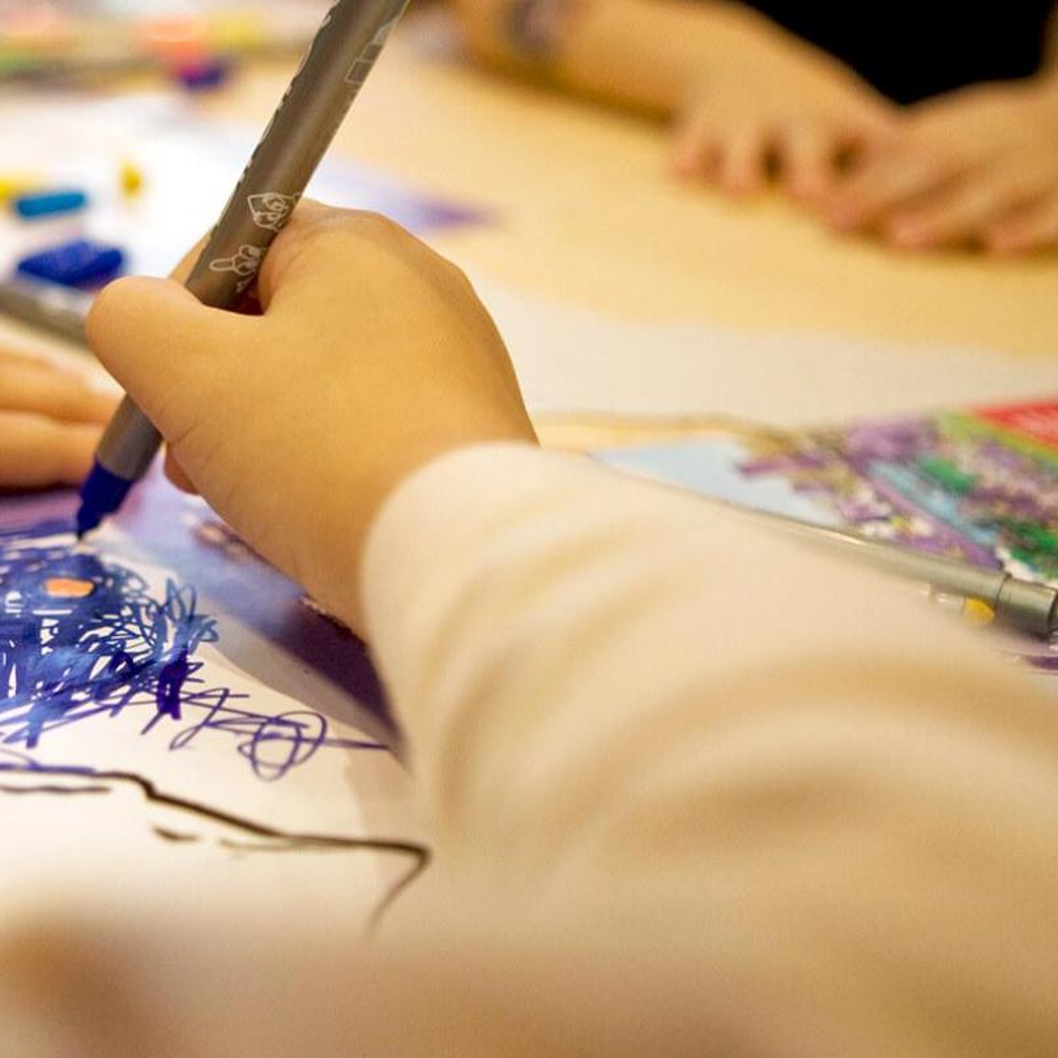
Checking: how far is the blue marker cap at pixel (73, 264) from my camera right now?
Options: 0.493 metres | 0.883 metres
0.493 metres

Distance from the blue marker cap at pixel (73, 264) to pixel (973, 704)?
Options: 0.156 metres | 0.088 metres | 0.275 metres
0.275 metres

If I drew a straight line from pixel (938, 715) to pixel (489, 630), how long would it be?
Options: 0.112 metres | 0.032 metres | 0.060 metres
0.060 metres

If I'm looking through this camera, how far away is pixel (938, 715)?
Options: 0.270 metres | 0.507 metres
0.270 metres

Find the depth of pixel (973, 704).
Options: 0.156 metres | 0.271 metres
0.271 metres

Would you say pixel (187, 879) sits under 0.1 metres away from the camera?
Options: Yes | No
No

